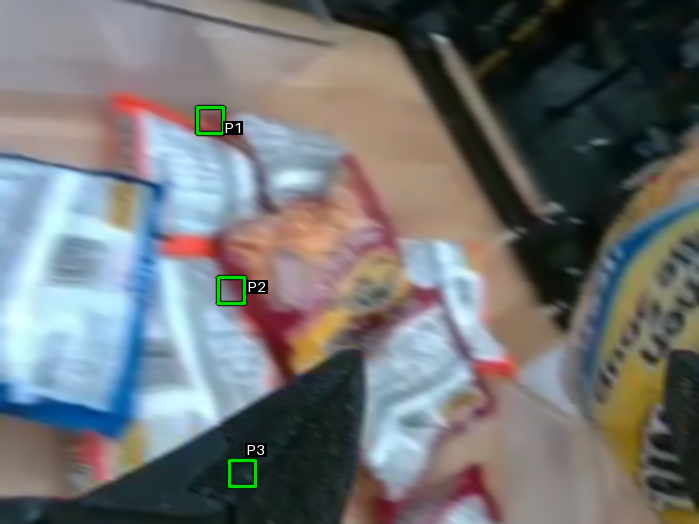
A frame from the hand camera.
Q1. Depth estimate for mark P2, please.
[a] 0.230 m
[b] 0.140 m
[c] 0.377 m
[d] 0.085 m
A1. c

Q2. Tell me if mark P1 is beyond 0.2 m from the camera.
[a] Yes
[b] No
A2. a

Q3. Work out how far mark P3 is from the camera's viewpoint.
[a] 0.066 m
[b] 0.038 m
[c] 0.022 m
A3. a

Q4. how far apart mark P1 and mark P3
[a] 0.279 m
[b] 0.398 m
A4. b

